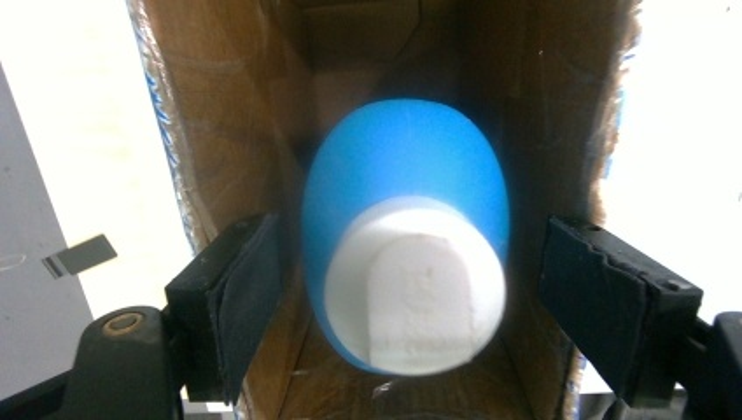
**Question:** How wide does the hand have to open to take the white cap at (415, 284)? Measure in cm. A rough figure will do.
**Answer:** 3 cm

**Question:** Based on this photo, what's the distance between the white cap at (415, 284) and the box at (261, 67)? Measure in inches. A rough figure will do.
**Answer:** 4 in

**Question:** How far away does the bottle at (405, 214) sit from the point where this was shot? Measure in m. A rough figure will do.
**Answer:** 0.07 m

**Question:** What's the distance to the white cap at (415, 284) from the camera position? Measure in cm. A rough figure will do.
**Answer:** 7 cm

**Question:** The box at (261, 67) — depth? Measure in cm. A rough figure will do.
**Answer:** 14 cm

